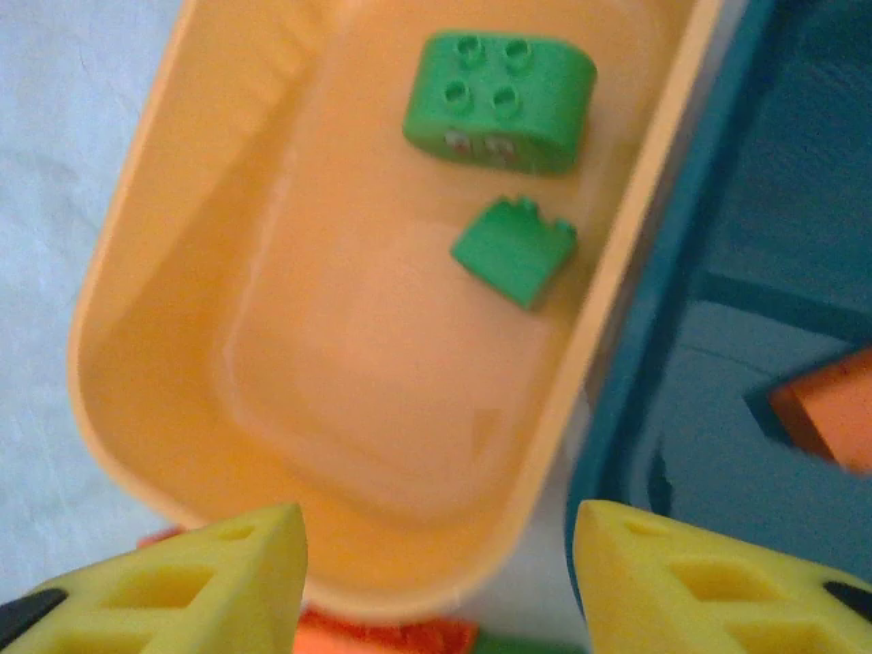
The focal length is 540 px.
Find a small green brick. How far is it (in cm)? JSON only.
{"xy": [514, 248], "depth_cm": 17.5}
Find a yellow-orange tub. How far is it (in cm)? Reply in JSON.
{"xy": [138, 300], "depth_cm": 19.4}
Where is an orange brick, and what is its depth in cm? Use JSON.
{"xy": [831, 416], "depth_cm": 14.2}
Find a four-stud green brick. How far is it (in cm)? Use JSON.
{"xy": [502, 98], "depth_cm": 16.9}
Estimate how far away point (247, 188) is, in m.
0.222
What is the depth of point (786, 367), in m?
0.174
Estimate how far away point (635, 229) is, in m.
0.131
